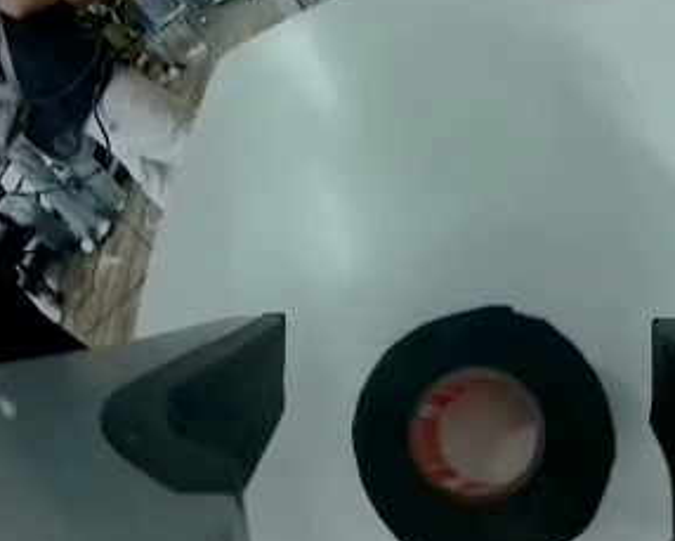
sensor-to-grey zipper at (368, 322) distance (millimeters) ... Not found
